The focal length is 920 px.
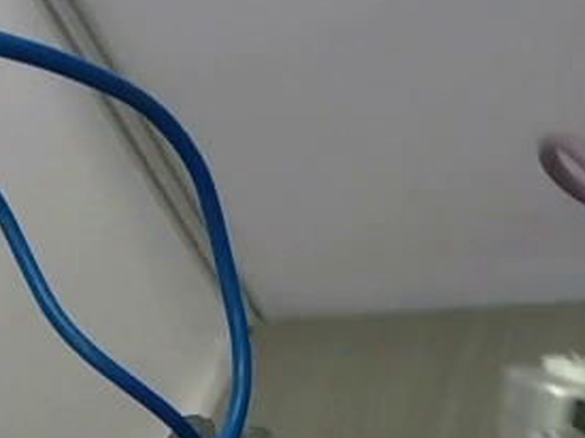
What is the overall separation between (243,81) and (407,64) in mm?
162

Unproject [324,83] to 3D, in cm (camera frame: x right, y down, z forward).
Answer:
(2.7, -12.2, 87.1)

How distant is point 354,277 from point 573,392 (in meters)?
0.746

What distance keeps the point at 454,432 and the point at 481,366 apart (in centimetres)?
8.3

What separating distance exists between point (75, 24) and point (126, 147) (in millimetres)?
135

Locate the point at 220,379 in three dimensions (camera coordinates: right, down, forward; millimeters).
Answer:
(-84, 185, 1041)

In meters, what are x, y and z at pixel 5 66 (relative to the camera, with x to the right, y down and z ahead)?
(-0.264, -0.138, 0.847)

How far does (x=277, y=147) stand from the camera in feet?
3.062

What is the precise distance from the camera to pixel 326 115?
889mm

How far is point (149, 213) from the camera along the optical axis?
99.5 centimetres

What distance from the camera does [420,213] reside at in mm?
923

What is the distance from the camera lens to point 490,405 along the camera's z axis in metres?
0.842

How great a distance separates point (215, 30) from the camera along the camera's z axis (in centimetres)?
87.2

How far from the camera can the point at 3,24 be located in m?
0.854

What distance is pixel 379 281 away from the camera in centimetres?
99.9

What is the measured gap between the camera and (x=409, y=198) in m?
0.919

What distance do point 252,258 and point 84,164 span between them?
0.229 meters
